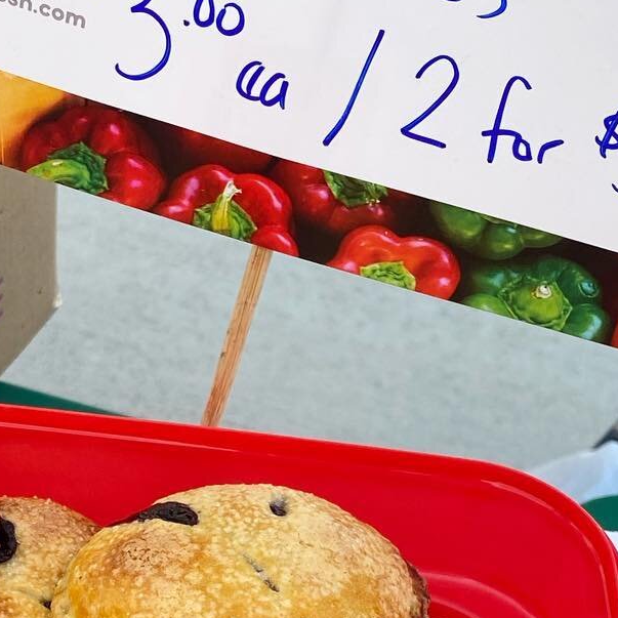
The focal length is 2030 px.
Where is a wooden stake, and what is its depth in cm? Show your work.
Pixel: (236, 334)
Edge pixels: (208, 426), (262, 249)
Size in pixels = sqrt((262 - 208)^2 + (426 - 249)^2) = 185 px
Physical size ≈ 5.2 cm
Depth = focal length * physical size / size in pixels = 2030 * 5.2 / 185 = 57.1 cm
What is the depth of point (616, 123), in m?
0.47
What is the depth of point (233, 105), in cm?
49.9
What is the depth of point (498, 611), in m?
0.56
